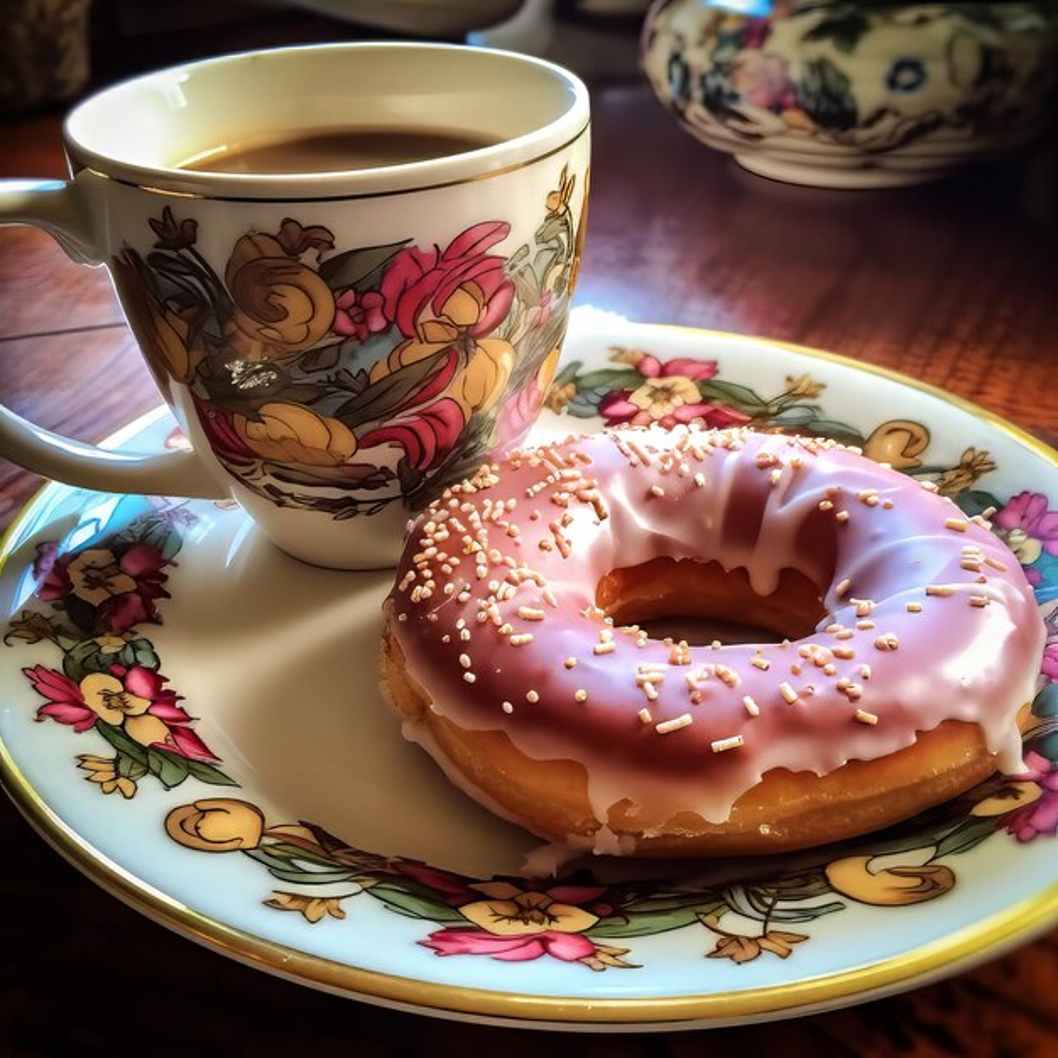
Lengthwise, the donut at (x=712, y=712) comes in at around 93 mm.
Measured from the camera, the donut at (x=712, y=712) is 235 mm away.
